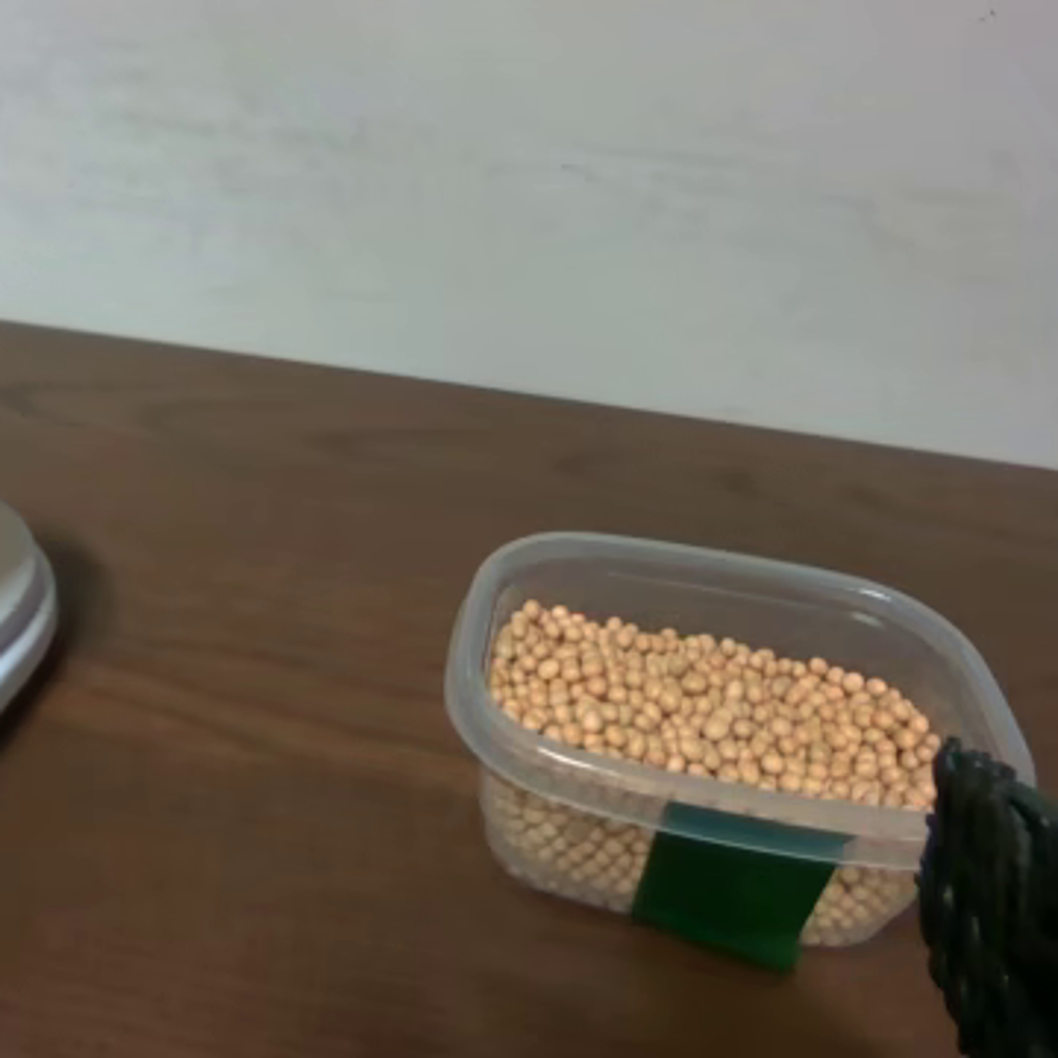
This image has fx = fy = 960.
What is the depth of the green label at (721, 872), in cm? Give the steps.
True size ≈ 4.7 cm
Edge pixels: (651, 849), (815, 904)
Size in the image = sqrt((815 - 651)^2 + (904 - 849)^2) = 173 px
Depth = focal length * true size / size in the image = 960 * 4.7 / 173 = 26.1 cm
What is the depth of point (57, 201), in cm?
59.8
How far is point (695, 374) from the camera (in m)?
0.60
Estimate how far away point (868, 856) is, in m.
0.23
